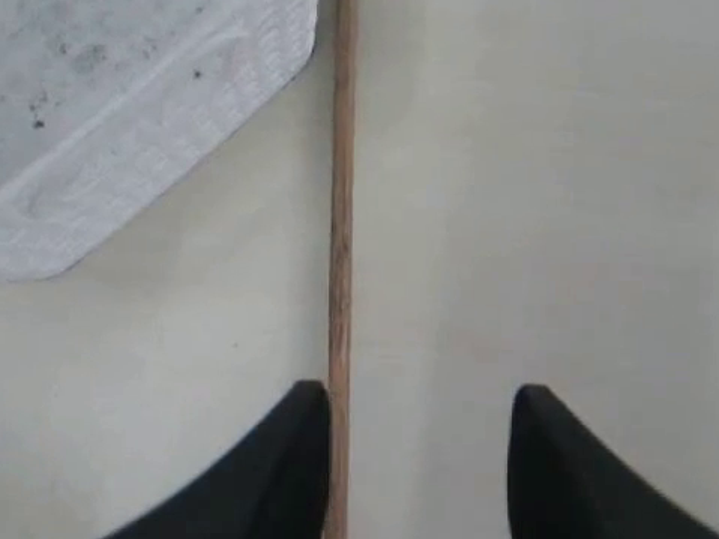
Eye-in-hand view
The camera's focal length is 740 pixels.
Measure the point at (296, 343) to the point at (218, 469), straight line. [cm] Round it. Just the number.
15
Measure the point at (613, 482) to the point at (329, 434), straight line. [cm] Round it. Just the number.
4
Measure the point at (143, 434) to the point at (104, 66), straight line. [cm] Round it. Just the number.
12
What distance is the point at (23, 350) from the camera at? [cm] Round it. Just the number.
24
What's the range from the camera to the point at (296, 343)? [cm] Round it. Just the number.
24
The point at (143, 434) — depth? [cm] Round it. Just the number.
24
How far into the scene is the point at (329, 434), counting from the camera? [cm] Round it. Just the number.
11
